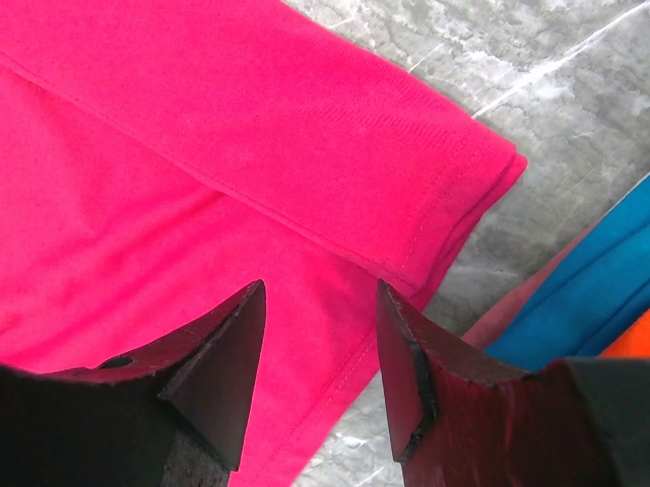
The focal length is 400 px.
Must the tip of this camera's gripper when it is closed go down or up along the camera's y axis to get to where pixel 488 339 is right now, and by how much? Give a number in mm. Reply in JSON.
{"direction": "down", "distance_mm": 25}

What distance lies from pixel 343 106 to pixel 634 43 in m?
0.123

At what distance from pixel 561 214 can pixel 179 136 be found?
17.5cm

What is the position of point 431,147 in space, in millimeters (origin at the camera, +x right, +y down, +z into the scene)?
(41, -39, 166)

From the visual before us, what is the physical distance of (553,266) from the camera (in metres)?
0.177

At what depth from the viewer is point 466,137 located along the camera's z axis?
164 millimetres

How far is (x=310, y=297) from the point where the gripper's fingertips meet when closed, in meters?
0.044

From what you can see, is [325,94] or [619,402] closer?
[619,402]

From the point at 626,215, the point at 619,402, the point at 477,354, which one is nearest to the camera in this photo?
the point at 619,402

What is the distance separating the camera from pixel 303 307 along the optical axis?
19.4 cm

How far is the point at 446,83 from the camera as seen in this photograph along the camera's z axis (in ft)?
0.559

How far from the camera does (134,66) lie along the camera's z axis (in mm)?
164

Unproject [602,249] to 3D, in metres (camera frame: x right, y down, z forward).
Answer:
(0.102, 0.003, 0.150)

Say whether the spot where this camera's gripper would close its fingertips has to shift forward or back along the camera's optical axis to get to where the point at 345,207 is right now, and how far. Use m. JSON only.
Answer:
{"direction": "forward", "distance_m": 0.025}

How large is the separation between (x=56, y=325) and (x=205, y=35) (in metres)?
0.161

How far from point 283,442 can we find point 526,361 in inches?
5.54

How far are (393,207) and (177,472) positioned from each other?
0.421ft

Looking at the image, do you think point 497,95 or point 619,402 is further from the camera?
point 497,95

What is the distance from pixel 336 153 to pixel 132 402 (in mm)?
133

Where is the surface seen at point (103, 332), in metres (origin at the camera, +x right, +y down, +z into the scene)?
(-0.117, 0.046, 0.202)

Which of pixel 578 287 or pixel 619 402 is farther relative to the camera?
pixel 578 287

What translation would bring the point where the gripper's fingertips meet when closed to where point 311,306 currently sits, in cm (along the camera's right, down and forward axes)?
(-0.5, 1.3, 4.4)

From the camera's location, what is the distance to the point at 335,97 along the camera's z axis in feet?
0.540

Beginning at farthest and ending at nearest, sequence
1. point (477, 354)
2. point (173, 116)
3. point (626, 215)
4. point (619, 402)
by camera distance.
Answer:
1. point (173, 116)
2. point (626, 215)
3. point (477, 354)
4. point (619, 402)

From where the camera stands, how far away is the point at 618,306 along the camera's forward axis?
14.2cm

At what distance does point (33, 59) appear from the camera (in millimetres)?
163

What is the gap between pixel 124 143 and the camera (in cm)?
17.6
